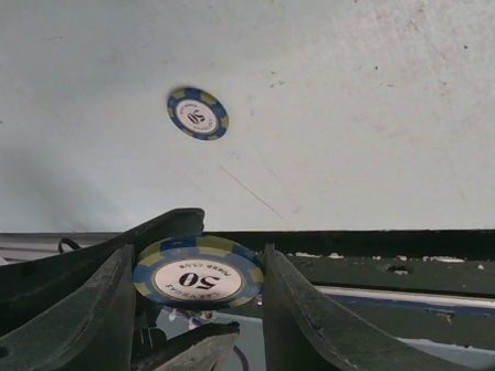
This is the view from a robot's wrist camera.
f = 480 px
**Before I pick it up, is the small round poker chip at pixel (199,117) wider than 7.8 cm? Reply YES or NO.**
NO

